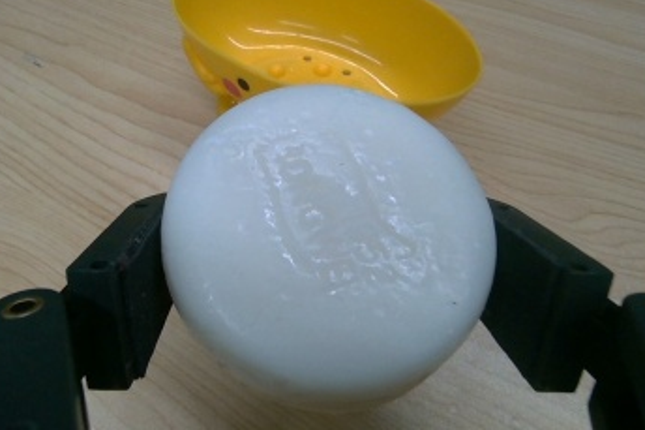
Q1. How wide is the white soap, so I know how far to open the claw? Tell me briefly.
A1. The width of the white soap is 61 mm.

